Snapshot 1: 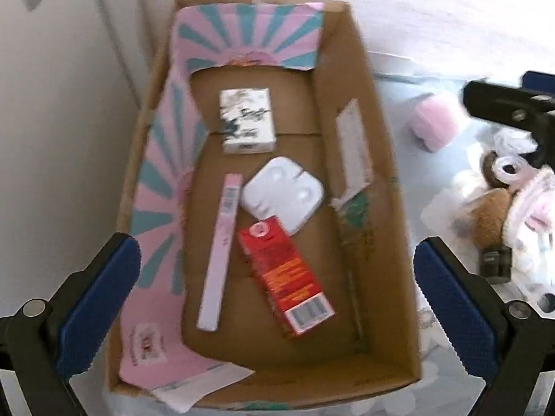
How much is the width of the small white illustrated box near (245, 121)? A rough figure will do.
56 mm
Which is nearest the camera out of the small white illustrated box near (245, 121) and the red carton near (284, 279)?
the red carton
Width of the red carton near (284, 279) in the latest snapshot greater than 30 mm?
yes
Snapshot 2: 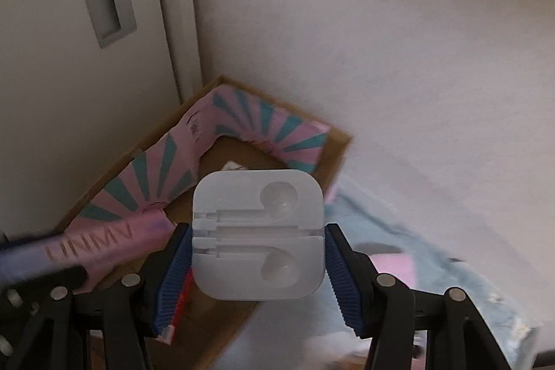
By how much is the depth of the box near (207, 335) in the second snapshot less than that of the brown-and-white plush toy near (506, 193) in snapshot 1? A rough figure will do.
103 mm
